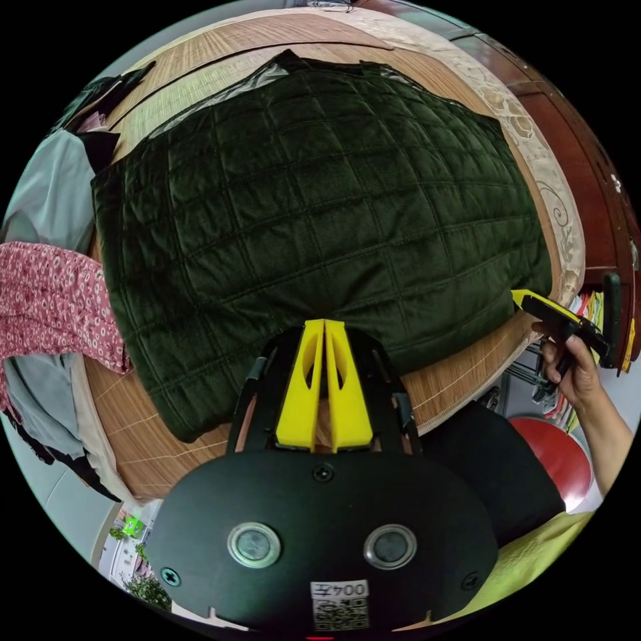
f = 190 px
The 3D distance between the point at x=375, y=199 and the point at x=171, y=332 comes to 191 mm.
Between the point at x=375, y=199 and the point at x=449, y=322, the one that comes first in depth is the point at x=375, y=199.
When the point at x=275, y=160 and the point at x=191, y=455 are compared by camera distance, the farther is the point at x=191, y=455.
